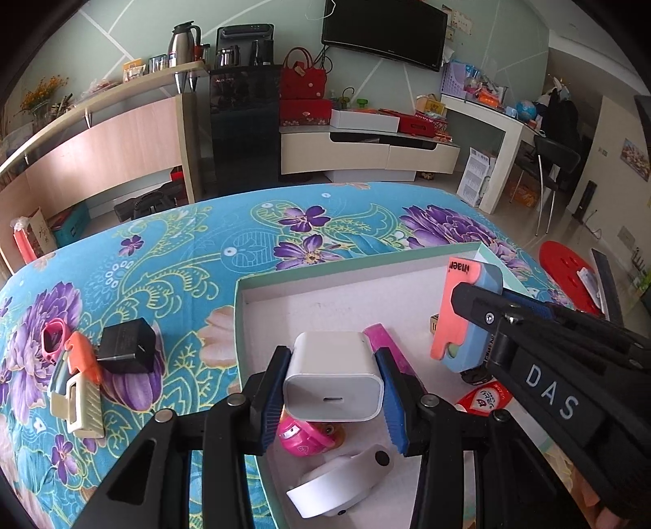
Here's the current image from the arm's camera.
If a depth map placed the white USB charger at the distance where the black adapter really is, would the mapped distance for the white USB charger be too high or too low? Return JSON. -> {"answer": "too high"}
If someone at the camera is told to take the leftmost of the two, which do they pick, the white USB charger or the black adapter? Return JSON. -> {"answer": "the black adapter"}
With one ping from a sonar on the camera, would it pick up the echo off the white USB charger after the one off the black adapter? Return JSON. -> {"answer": "no"}
To push the black adapter off the nearer of the photo's left and right edges, which side of it do I poke, left or right? Return JSON. -> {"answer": "right"}
